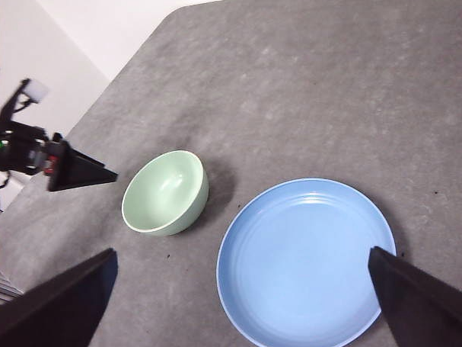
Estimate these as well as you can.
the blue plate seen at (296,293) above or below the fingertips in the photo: below
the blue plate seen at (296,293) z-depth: 37.6 centimeters
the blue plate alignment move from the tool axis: 5.8 centimeters to the right and 18.3 centimeters down
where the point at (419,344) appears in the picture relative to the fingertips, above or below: below
